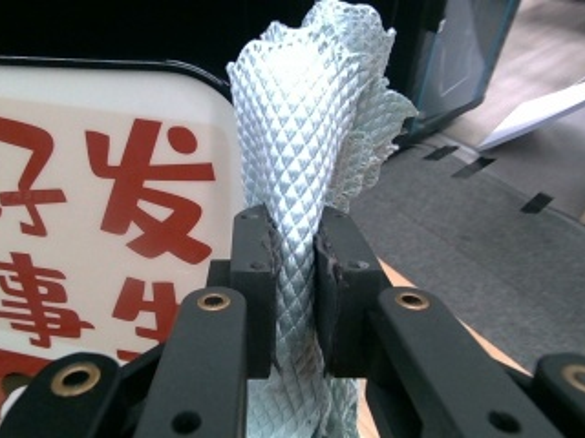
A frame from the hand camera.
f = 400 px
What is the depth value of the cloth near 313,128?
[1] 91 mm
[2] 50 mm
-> [1] 91 mm
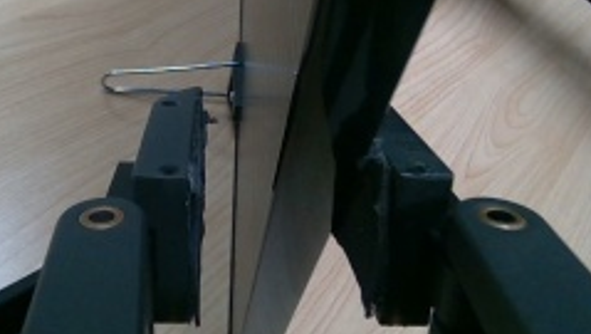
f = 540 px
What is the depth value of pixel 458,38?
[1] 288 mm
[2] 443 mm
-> [2] 443 mm
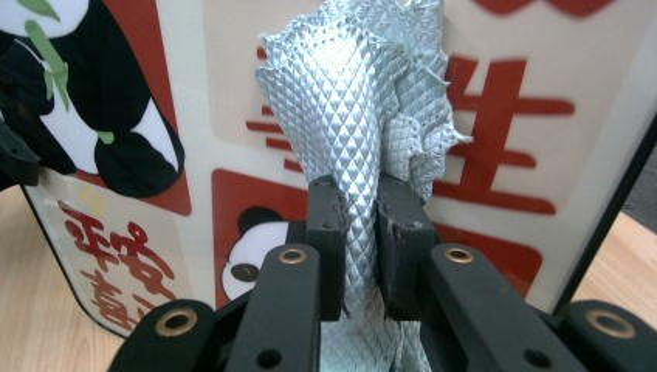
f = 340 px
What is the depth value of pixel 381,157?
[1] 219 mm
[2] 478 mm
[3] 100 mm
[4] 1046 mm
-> [3] 100 mm
